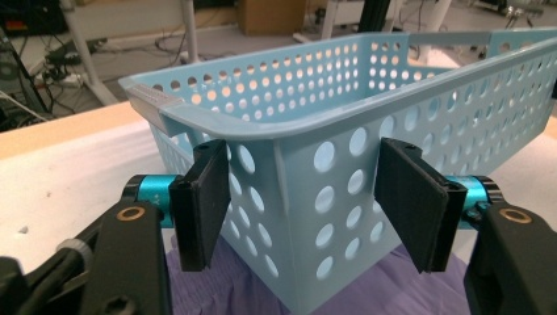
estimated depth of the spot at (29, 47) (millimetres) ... 1800
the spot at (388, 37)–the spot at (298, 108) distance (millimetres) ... 131
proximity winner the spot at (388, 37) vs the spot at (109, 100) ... spot at (388, 37)
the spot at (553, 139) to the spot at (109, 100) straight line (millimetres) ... 1573
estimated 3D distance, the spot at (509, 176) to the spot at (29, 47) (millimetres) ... 2471
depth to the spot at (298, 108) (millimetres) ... 318
